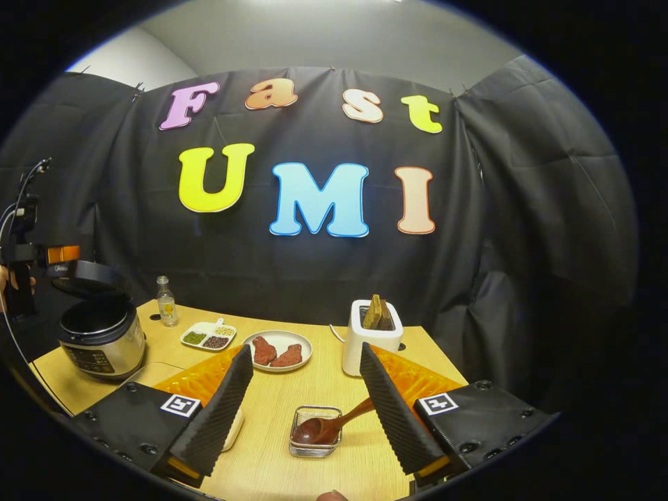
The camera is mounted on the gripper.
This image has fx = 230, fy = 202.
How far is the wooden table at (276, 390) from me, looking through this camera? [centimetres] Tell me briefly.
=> 39.8 centimetres from the camera.
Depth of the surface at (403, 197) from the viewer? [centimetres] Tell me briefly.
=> 84.7 centimetres.
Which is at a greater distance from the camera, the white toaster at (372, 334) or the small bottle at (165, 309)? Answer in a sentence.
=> It's the small bottle.
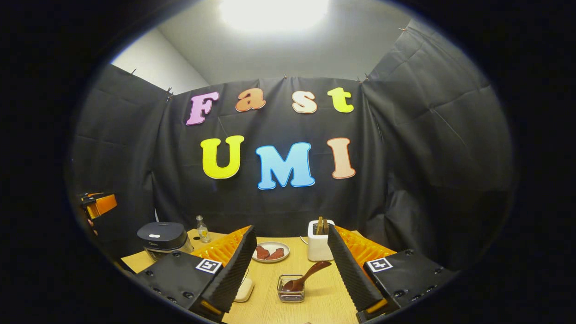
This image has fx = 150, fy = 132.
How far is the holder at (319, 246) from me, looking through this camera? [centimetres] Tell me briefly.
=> 49.0 centimetres from the camera.
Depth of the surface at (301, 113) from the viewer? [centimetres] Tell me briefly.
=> 103.6 centimetres.
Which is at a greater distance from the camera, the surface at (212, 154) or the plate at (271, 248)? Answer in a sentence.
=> It's the surface at (212, 154).
